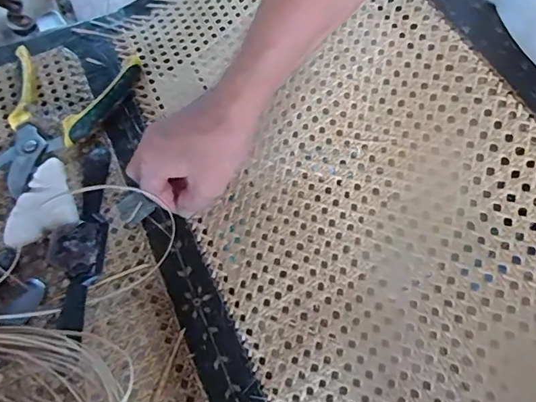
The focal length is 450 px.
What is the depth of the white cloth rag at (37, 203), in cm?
42.6
